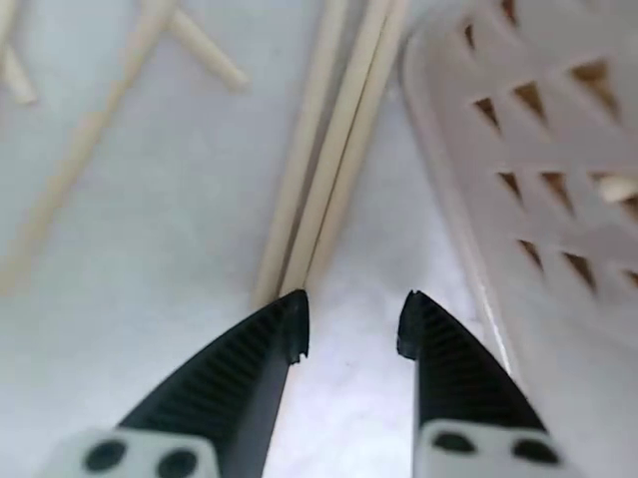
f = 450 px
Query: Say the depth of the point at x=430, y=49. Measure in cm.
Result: Around 11.6 cm
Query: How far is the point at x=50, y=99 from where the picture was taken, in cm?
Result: Around 11.2 cm
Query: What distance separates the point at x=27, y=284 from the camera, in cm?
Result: Around 11.8 cm
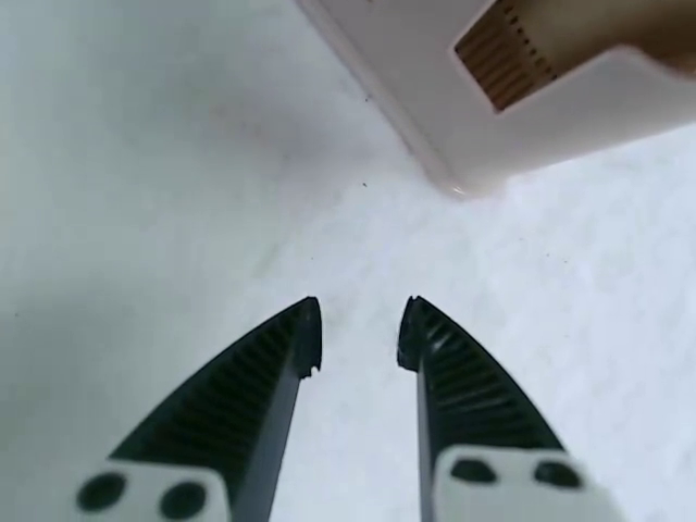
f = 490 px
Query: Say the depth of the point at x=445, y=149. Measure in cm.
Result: Around 18.1 cm
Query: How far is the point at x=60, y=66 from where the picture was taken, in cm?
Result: Around 17.0 cm
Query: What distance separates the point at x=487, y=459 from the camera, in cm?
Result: Around 7.9 cm
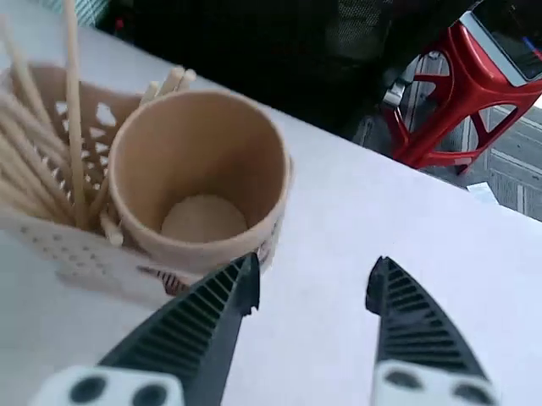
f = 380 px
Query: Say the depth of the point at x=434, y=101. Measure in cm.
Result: Around 151.5 cm
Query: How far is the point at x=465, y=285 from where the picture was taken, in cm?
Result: Around 38.9 cm
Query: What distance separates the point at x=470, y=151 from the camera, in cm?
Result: Around 139.9 cm
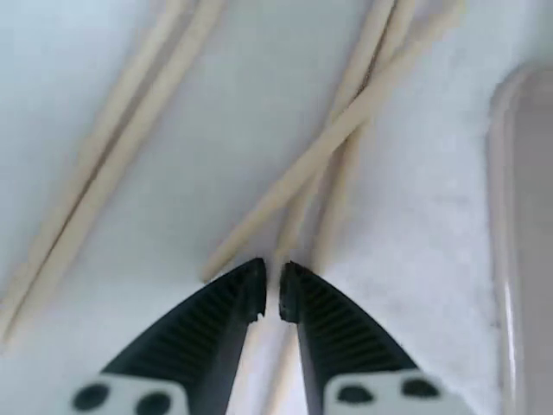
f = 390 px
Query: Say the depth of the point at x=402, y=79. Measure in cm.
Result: Around 11.7 cm
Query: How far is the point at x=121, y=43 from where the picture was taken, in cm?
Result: Around 10.8 cm
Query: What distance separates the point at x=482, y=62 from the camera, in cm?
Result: Around 11.8 cm
